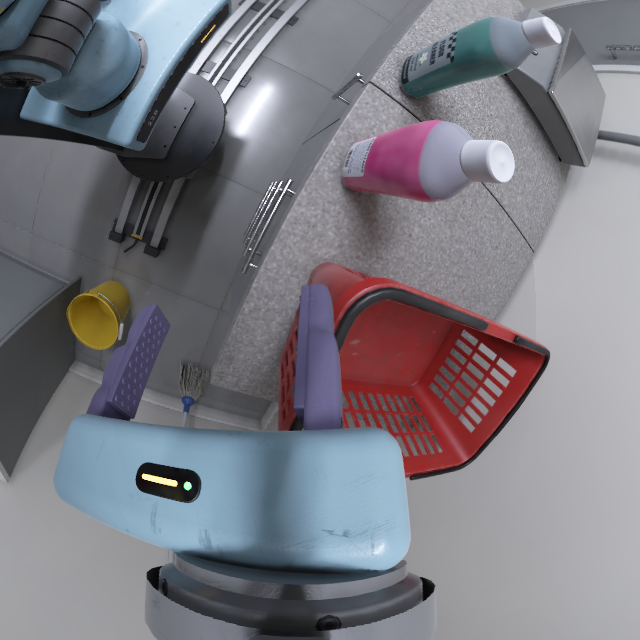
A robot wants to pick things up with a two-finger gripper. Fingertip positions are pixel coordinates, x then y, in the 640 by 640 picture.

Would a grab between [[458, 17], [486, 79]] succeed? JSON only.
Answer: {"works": false, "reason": "slips"}

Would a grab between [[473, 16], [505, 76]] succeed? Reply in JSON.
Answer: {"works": true}

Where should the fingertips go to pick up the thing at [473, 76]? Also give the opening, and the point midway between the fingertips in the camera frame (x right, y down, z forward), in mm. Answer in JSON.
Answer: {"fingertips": [[476, 18], [497, 80]], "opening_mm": 90, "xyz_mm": [196, -317, 162]}

